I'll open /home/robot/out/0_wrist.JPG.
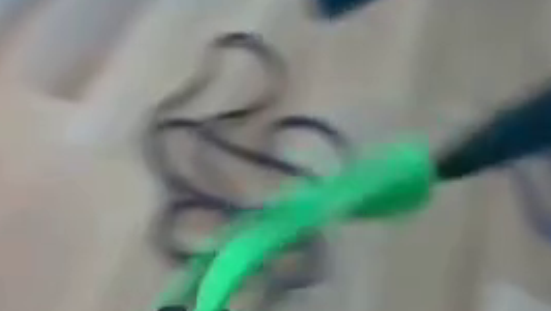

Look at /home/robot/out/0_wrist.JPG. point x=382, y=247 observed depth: 27 centimetres
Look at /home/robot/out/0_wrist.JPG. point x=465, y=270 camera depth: 28 centimetres
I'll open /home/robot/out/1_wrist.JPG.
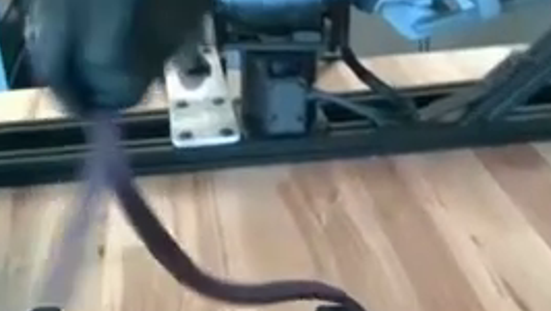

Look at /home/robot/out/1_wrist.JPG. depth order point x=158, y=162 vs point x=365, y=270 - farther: point x=158, y=162
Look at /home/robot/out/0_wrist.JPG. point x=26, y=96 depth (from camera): 28 centimetres
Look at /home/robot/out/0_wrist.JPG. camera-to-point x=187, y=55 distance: 32 centimetres
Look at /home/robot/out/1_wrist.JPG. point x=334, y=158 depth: 52 centimetres
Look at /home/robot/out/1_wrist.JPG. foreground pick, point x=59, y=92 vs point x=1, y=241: point x=59, y=92
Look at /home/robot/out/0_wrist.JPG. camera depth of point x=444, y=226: 29 centimetres
